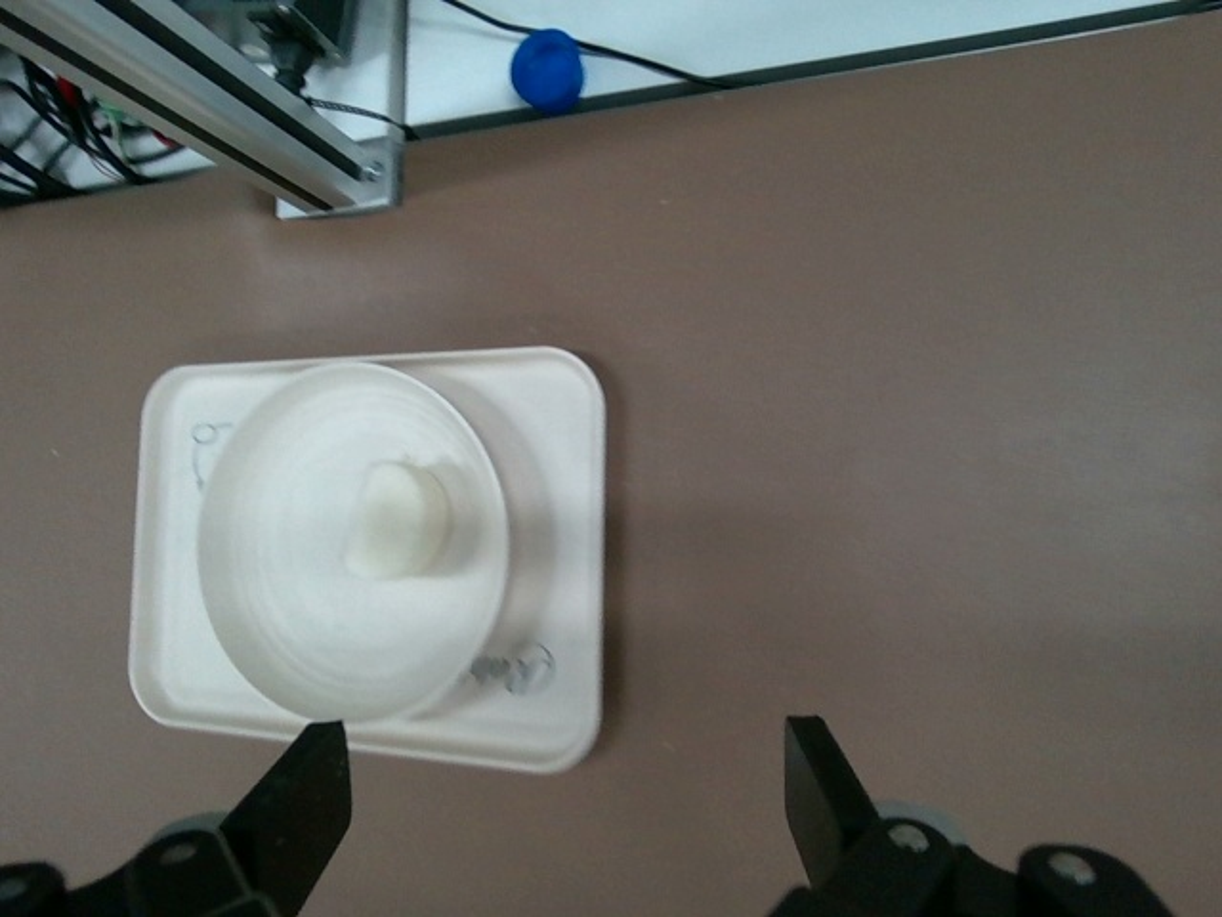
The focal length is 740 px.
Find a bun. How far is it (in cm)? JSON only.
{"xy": [396, 522], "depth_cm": 40.5}
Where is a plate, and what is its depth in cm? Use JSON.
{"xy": [279, 575], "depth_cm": 43.6}
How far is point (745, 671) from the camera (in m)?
0.36
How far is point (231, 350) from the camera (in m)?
0.46
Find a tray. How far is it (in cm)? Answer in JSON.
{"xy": [568, 554], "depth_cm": 38.7}
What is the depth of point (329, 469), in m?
0.43
